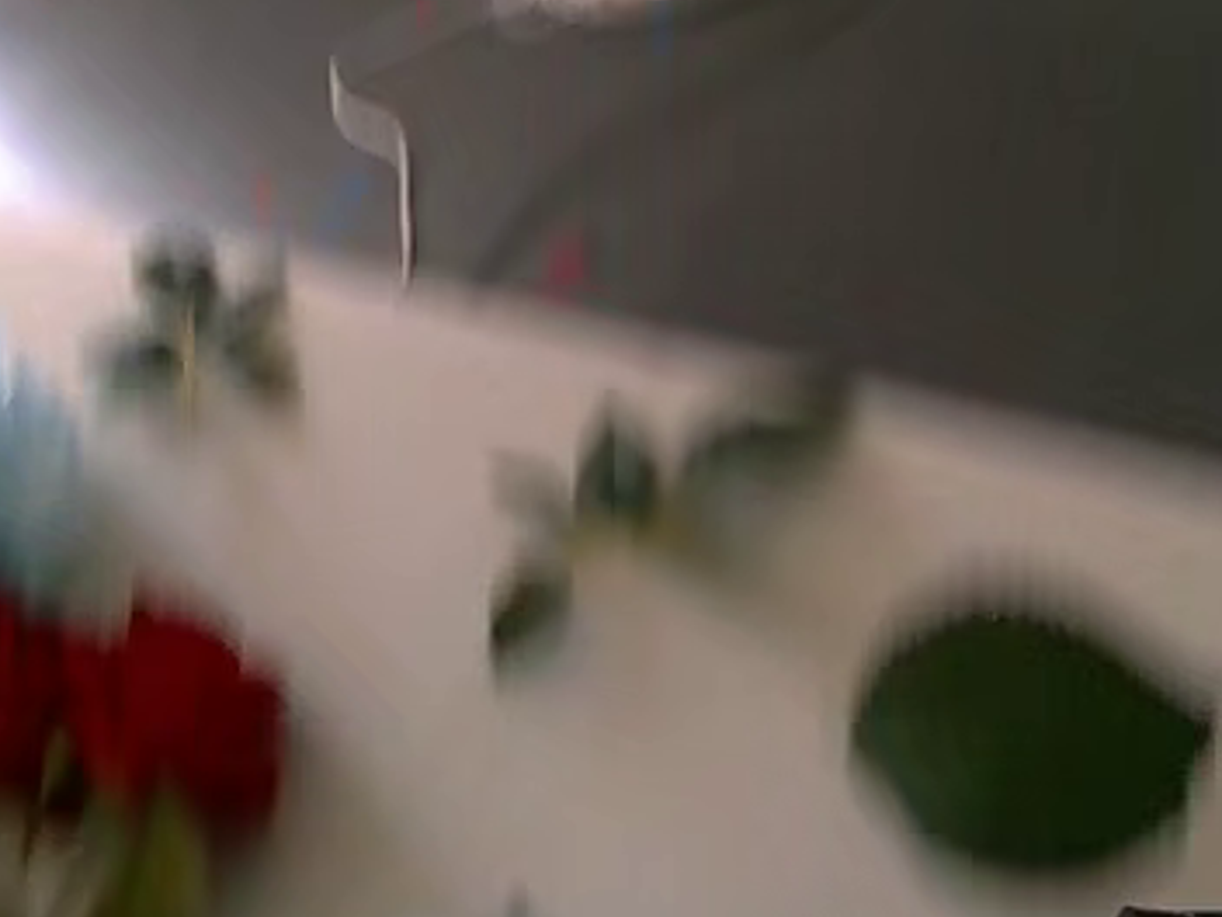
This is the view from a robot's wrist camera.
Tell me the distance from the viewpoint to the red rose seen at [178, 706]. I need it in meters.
Approximately 0.448 meters.

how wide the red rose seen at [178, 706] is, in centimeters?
It's about 7.6 centimeters across.

